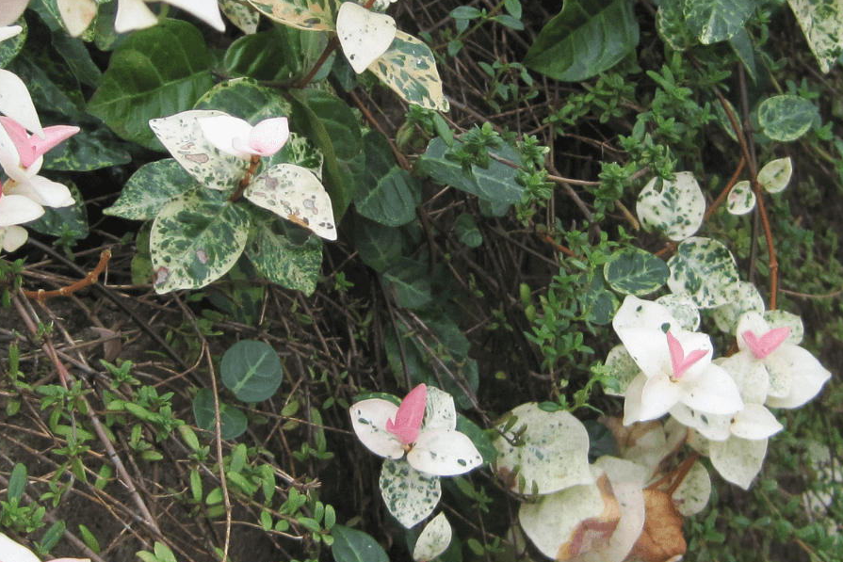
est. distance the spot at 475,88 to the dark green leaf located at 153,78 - 164 millimetres
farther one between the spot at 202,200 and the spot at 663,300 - the spot at 663,300
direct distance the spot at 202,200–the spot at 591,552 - 223 millimetres
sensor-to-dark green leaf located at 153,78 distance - 538 millimetres
